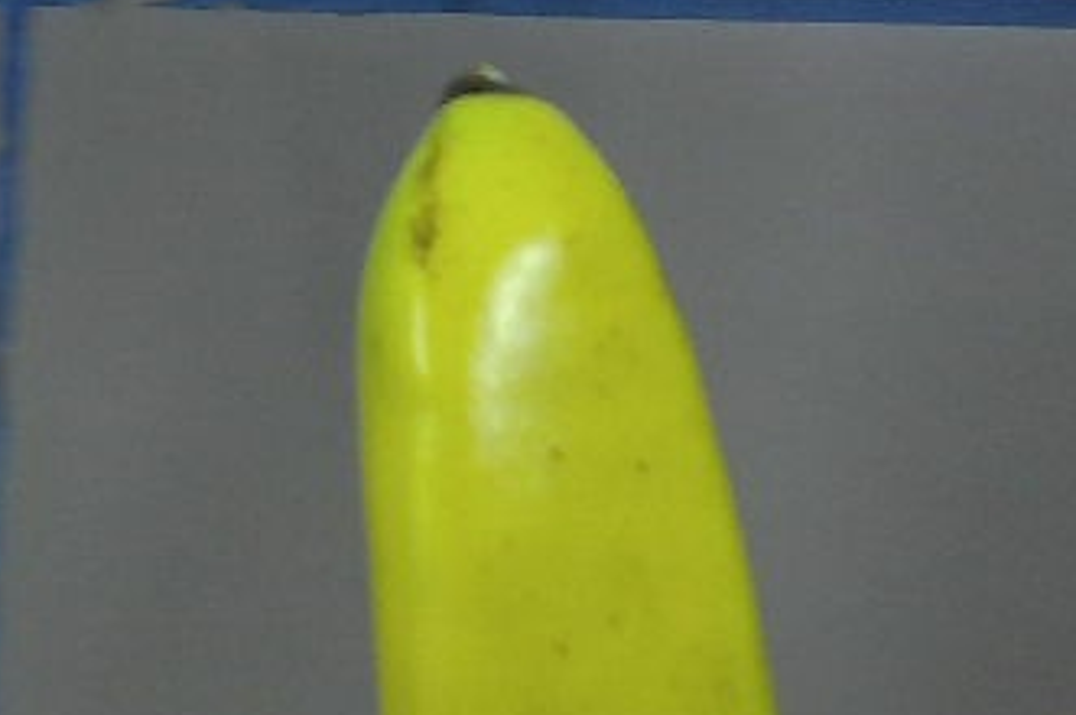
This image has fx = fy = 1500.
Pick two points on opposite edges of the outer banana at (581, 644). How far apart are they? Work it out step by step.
True span ≈ 3.4 cm
Edges: (378, 662), (760, 629)
Span in pixels = √((760 - 378)² + (662 - 629)²) = 383 px
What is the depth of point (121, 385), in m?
0.429
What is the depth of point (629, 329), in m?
0.135
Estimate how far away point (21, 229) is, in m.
0.434
